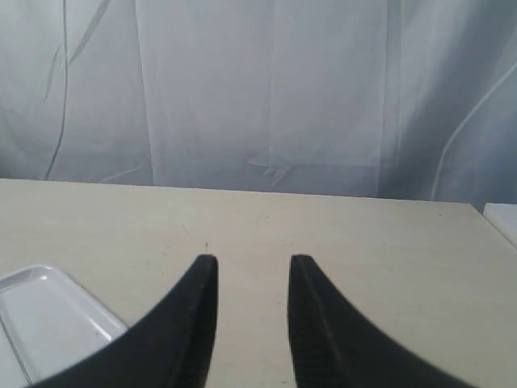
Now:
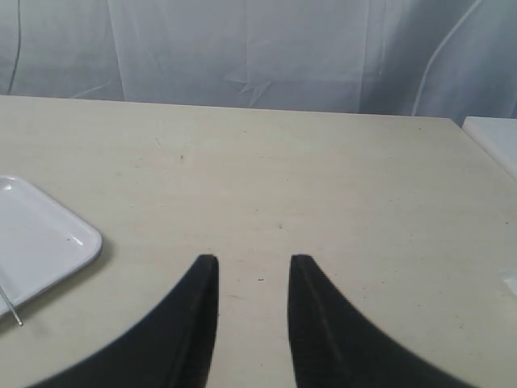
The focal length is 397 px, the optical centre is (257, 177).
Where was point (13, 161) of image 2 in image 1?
[49, 248]
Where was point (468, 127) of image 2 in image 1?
[488, 213]
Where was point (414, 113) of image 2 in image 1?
[432, 198]
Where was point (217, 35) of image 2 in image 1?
[242, 125]
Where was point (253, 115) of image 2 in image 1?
[274, 200]
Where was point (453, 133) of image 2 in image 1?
[472, 218]
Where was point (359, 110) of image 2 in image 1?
[378, 194]
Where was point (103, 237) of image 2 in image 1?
hidden
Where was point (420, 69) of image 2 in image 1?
[436, 155]
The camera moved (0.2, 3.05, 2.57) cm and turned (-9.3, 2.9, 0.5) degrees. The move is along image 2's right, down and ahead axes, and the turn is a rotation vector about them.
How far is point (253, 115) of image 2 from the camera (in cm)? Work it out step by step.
In image 1: (274, 200)
Lens distortion: small
Corrected for the turn = (274, 200) rotated by (9.3, -2.9, -0.5) degrees = (254, 135)
Disparity in y = 135 − 115 = 20 px
Pixels from centre = 135 − 177 = -42 px
Depth = (focal length × move down − pixels from centre × move ahead) ÷ disparity = (397 × 3.05 − (-42) × 2.57) ÷ 20 = (1210.85 − (-107.94)) ÷ 20 = 1318.79 ÷ 20 = 65.9 cm
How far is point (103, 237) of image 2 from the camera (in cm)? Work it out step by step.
In image 1: hidden, so can't triangulate
Depth ≈ 39.0 cm
